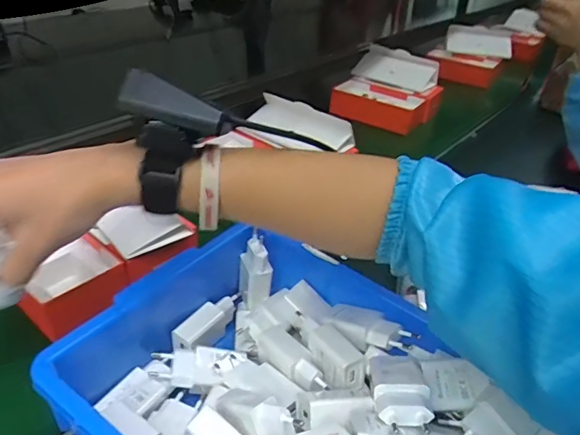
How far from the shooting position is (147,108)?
0.971ft

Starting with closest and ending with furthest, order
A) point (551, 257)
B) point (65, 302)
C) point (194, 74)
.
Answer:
1. point (551, 257)
2. point (65, 302)
3. point (194, 74)

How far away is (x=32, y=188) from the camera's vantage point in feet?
1.016

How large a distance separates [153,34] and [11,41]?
26.64 inches

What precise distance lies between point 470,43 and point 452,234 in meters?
1.104

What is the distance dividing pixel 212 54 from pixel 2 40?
73.7 centimetres

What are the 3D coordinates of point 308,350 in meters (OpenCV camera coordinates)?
(0.015, 0.111, 0.394)

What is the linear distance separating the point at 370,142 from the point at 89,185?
0.766 metres

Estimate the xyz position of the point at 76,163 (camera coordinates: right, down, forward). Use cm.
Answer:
(-14.0, -3.5, 30.8)

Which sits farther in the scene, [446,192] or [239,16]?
[239,16]

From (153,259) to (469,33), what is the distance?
108.1cm

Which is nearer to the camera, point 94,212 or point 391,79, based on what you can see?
point 94,212

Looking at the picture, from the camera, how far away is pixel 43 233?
1.028 ft

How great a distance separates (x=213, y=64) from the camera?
5.766ft

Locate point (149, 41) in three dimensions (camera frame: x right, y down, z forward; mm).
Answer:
(-531, -665, 1778)

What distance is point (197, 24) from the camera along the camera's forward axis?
67.56 inches

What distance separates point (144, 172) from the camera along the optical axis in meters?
0.312

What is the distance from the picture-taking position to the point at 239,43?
5.449ft

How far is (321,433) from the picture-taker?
28.3cm

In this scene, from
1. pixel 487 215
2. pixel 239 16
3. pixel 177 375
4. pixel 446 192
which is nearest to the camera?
pixel 487 215

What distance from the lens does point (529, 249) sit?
22.9cm

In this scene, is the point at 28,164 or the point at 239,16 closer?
the point at 28,164
